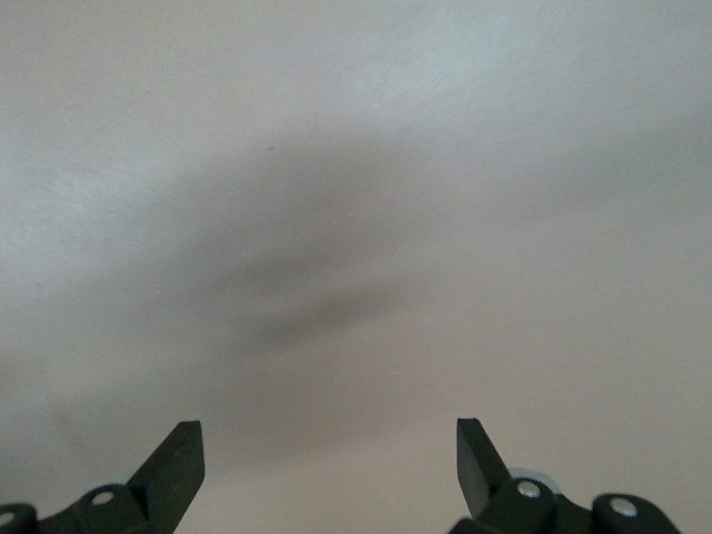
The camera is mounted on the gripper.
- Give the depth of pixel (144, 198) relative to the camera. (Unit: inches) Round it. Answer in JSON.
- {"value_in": 13}
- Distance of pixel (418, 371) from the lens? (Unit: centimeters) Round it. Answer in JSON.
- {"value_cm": 38}
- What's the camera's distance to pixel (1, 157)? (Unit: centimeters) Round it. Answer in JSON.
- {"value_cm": 33}
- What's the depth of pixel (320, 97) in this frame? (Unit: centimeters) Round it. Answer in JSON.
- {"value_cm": 31}
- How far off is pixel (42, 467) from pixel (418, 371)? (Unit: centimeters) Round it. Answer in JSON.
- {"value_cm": 40}
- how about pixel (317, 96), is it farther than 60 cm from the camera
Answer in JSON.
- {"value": false}
